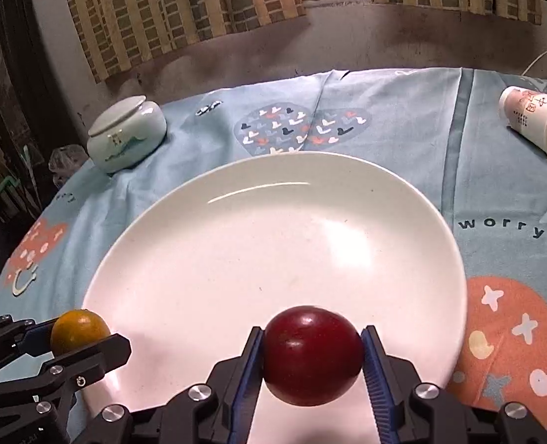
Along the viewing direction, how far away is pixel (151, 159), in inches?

about 16.5 in

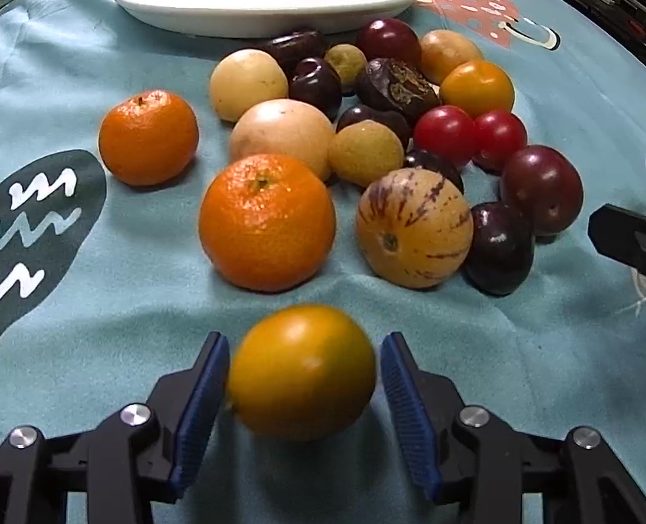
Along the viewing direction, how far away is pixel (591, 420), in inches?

about 4.7 in

